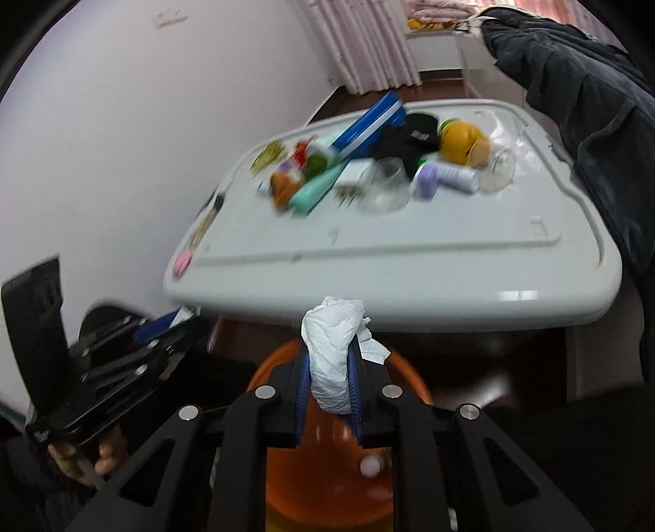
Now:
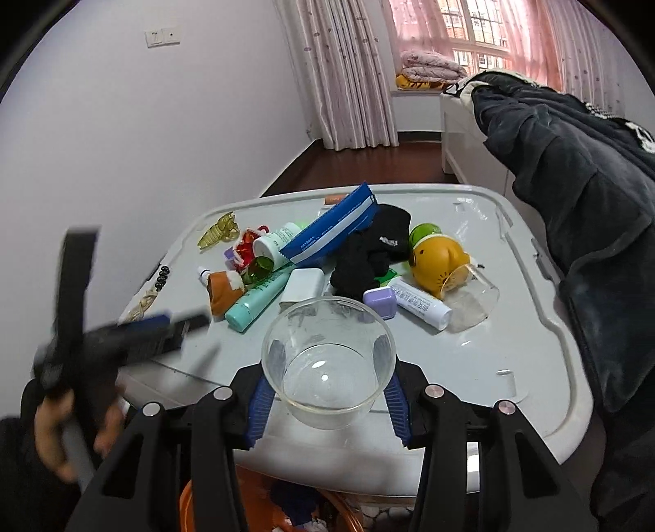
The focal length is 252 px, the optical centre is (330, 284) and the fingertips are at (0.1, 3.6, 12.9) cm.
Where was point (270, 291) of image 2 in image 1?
[327, 179]
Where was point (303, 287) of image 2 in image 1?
[355, 171]
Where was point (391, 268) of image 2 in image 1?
[425, 156]
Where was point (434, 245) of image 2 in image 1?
[456, 128]
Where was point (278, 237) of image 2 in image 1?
[326, 140]
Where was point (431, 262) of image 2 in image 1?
[454, 138]
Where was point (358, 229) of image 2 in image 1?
[392, 125]
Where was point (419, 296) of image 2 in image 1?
[450, 167]
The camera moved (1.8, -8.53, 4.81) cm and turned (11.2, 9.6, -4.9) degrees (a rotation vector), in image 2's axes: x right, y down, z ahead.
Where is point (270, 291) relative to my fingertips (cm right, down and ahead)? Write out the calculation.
In image 1: (327, 179)
Lens distortion: too large to triangulate
Estimated depth ≈ 28.7 cm
Right of the camera = (x - centre x) × depth / focal length = (270 - 330) × 28.7 / 252 = -6.8 cm
Down from the camera = (y - centre y) × depth / focal length = (291 - 284) × 28.7 / 252 = 0.8 cm
Offset = (right, down, depth) - fingertips = (-6.8, 0.8, 28.7) - (0.1, 3.6, 12.9) = (-6.9, -2.8, 15.8) cm
Between the fingers? no
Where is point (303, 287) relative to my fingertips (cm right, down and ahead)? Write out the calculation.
In image 1: (355, 171)
Lens distortion: too large to triangulate
Estimated depth ≈ 27.2 cm
Right of the camera = (x - centre x) × depth / focal length = (303 - 330) × 27.2 / 252 = -2.9 cm
Down from the camera = (y - centre y) × depth / focal length = (287 - 284) × 27.2 / 252 = 0.3 cm
Offset = (right, down, depth) - fingertips = (-2.9, 0.3, 27.2) - (0.1, 3.6, 12.9) = (-3.0, -3.3, 14.3) cm
Between the fingers? no
